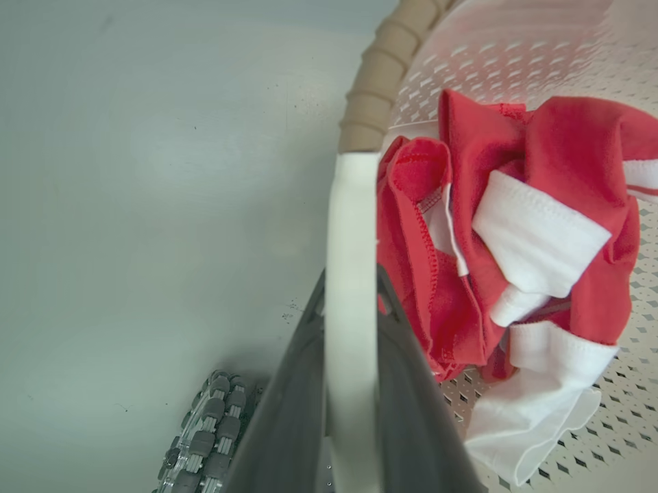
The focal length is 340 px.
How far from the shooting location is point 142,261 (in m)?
0.355

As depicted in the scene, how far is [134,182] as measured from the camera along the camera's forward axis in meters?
0.335

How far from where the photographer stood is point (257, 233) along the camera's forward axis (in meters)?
0.365

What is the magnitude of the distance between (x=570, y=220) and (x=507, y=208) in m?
0.025

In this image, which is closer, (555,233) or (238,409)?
(555,233)

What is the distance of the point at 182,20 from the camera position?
0.305 metres

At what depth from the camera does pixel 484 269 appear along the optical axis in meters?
0.136

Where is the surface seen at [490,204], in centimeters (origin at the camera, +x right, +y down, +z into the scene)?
(6.5, -1.7, 13.1)

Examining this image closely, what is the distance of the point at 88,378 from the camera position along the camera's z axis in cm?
38.0

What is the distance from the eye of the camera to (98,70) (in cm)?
30.6

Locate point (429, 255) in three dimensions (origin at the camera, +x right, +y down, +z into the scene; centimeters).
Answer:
(4.0, 0.4, 13.0)

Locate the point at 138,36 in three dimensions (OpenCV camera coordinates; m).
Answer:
(-0.175, -0.193, 0.303)

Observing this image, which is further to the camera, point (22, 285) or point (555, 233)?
point (22, 285)

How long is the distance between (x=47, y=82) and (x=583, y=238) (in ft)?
1.401

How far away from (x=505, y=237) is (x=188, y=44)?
0.330 m

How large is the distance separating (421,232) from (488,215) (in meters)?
0.029

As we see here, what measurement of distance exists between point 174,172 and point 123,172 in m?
0.047

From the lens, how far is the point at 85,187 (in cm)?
33.0

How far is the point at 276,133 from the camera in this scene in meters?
0.342

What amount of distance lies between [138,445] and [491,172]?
0.484 m

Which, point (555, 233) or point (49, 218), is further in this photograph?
point (49, 218)
